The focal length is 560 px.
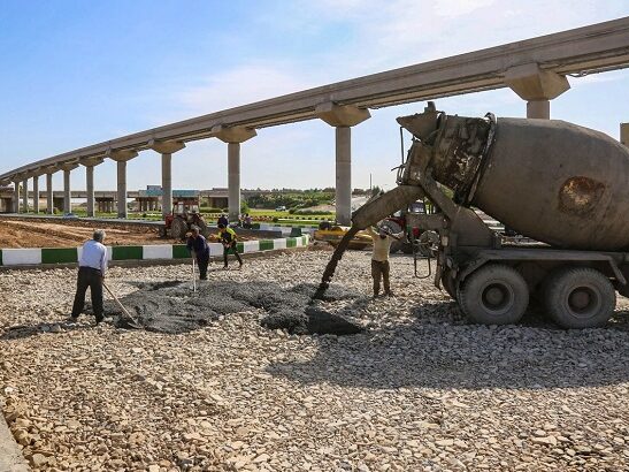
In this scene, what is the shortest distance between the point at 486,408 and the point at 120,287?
9.31m

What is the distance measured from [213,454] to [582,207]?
7536 millimetres

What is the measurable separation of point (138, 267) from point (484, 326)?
35.7 ft

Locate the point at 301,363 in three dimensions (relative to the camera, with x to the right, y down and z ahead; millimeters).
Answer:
(-164, 1640, 7248)

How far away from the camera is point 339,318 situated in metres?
9.19

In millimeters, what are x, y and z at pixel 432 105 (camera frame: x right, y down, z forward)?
(2085, -2300, 9956)

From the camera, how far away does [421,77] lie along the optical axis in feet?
95.0

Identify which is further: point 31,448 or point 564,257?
point 564,257

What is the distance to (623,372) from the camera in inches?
275

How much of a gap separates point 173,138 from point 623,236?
157 feet

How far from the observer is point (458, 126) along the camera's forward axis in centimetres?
964

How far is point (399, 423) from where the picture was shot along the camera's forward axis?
16.9ft

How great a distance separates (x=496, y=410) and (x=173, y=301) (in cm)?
688

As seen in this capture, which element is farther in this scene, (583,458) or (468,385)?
(468,385)

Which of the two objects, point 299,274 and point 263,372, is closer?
point 263,372

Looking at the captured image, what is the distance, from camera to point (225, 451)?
178 inches

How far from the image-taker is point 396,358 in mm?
7542

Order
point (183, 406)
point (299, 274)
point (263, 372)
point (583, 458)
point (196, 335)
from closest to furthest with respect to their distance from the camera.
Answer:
point (583, 458) → point (183, 406) → point (263, 372) → point (196, 335) → point (299, 274)

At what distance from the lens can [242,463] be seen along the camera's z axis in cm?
431

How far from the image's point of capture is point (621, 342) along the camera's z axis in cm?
846

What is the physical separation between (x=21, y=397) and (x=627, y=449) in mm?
5642

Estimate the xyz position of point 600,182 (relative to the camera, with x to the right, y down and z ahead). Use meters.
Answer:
(4.68, -0.87, 9.31)

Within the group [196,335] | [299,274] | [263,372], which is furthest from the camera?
[299,274]
